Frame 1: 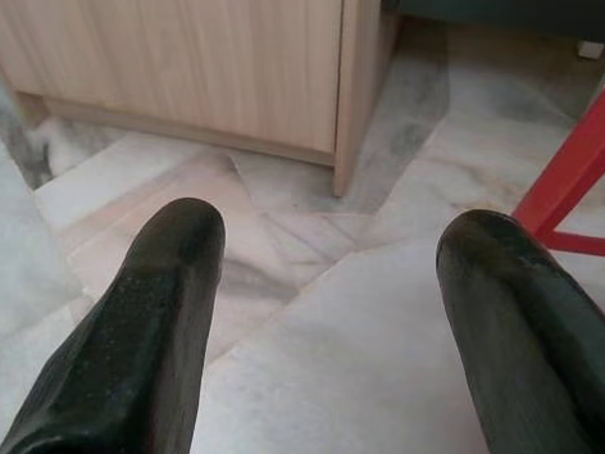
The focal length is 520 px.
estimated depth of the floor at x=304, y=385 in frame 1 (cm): 63
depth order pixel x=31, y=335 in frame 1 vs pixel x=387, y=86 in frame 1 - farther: pixel x=387, y=86 in frame 1
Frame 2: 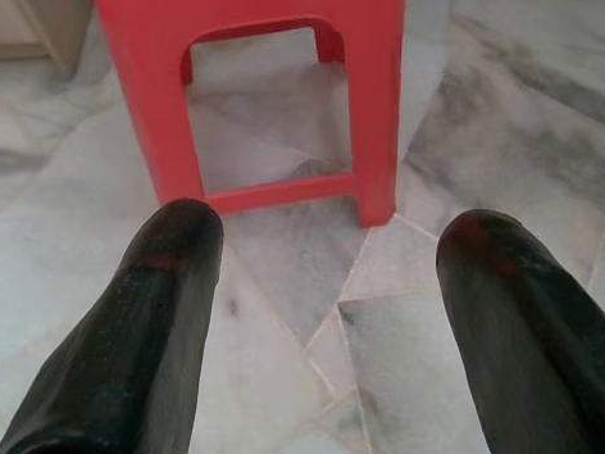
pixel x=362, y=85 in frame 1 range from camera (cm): 72
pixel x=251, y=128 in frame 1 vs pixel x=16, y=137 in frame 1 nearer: pixel x=251, y=128 in frame 1
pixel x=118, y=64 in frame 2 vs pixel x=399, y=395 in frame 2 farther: pixel x=399, y=395 in frame 2
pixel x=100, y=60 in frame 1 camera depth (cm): 73
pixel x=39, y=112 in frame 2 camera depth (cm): 91
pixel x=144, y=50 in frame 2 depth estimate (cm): 45
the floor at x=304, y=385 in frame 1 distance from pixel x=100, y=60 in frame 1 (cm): 52
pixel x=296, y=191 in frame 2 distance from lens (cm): 68
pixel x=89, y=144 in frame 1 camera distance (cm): 88
